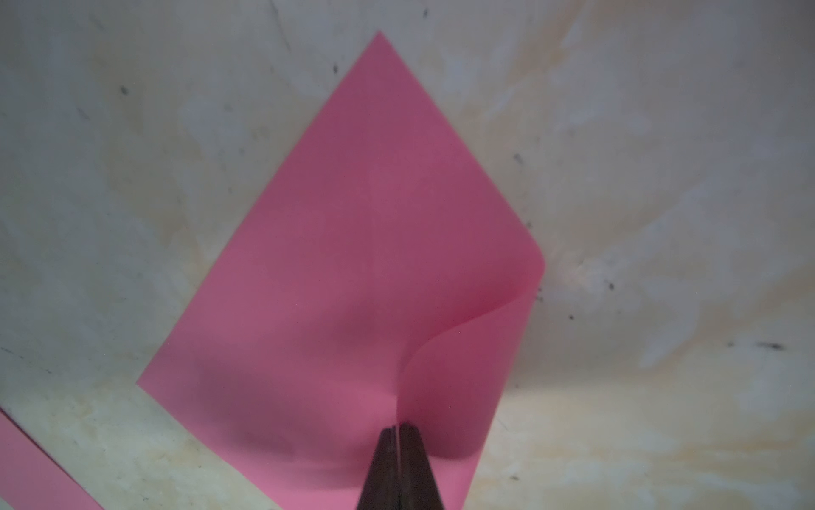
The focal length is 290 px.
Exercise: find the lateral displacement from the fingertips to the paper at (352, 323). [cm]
The off-center distance of the paper at (352, 323) from the gripper centerline is 1.7 centimeters left.
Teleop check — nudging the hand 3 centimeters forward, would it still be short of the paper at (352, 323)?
No.
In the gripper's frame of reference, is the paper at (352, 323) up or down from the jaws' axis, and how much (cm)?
In the end effector frame, the vertical misalignment between the approach axis and the paper at (352, 323) is 3.1 centimeters up.
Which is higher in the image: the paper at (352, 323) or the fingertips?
In the image, the paper at (352, 323) appears higher than the fingertips.
